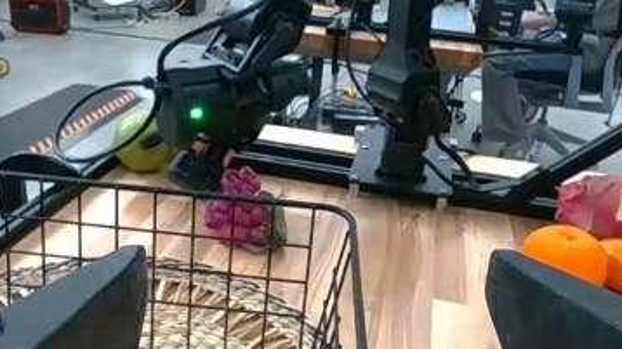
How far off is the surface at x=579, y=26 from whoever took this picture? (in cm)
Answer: 185.7 centimeters
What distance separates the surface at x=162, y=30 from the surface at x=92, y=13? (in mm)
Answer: 747 millimeters
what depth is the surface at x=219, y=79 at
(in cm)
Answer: 58.7 centimeters
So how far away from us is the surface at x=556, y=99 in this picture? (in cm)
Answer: 195.7 centimeters
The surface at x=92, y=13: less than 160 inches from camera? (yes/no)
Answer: No
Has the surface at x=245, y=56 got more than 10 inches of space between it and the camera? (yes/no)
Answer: Yes
